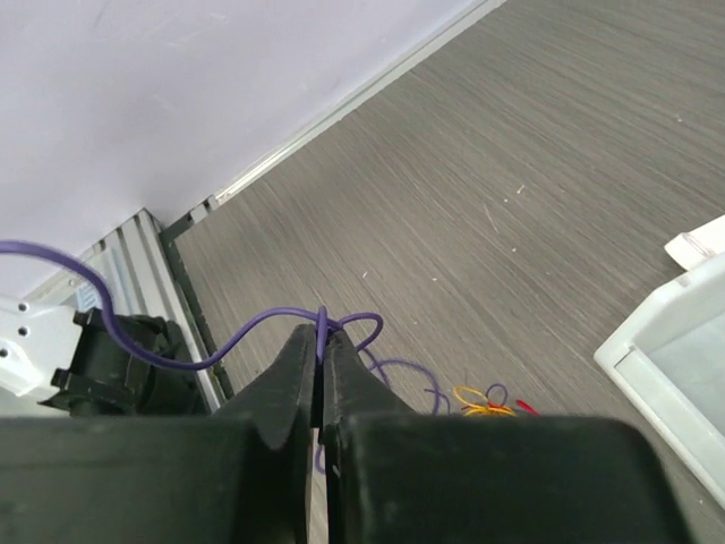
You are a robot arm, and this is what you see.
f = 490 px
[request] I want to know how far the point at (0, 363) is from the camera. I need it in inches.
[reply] roughly 12.1 inches
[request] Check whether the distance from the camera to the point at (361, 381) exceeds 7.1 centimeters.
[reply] yes
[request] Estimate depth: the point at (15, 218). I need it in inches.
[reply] roughly 22.9 inches
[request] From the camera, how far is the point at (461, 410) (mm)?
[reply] roughly 385 millimeters
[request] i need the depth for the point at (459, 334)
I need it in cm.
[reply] roughly 41.8 centimeters
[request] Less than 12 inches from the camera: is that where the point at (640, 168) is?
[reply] no
